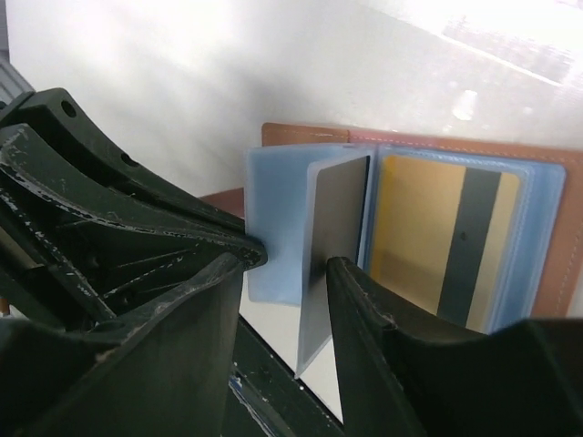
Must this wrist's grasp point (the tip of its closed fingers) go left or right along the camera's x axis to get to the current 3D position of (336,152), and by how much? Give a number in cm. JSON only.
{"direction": "right", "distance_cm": 2.4}

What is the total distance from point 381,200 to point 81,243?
5.26 inches

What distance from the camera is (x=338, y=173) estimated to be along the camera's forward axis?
0.470ft

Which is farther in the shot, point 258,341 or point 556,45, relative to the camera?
point 258,341

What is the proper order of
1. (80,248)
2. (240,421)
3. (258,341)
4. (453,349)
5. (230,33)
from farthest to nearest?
1. (240,421)
2. (258,341)
3. (230,33)
4. (80,248)
5. (453,349)

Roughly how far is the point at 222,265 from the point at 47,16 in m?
0.409

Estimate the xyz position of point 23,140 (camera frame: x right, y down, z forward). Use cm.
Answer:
(-9.5, -2.7, 12.6)

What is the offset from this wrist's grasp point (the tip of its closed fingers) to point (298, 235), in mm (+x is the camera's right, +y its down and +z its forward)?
(7, -9, 28)

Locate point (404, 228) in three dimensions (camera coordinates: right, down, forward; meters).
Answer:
(0.052, 0.006, 0.162)

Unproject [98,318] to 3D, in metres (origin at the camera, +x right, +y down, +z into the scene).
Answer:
(-0.088, 0.048, 0.165)

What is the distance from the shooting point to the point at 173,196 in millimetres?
173

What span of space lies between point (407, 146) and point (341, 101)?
0.041 m

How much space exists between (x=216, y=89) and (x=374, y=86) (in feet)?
0.369

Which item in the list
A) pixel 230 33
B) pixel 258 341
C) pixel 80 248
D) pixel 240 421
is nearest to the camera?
pixel 80 248

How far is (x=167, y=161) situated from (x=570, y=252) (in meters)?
0.262

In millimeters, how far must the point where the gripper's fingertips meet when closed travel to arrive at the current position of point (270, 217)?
35

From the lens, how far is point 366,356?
0.082 metres

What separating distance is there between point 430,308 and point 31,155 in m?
0.172

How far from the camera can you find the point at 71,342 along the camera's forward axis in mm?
41

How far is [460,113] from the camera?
0.144 meters

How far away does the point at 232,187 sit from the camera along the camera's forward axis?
0.242 meters

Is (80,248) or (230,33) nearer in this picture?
(80,248)

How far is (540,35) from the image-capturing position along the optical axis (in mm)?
123

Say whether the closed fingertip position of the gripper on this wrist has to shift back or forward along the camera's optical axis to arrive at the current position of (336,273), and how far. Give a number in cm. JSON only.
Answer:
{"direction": "back", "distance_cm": 2.8}

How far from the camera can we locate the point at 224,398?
129 mm

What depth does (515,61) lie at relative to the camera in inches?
5.07
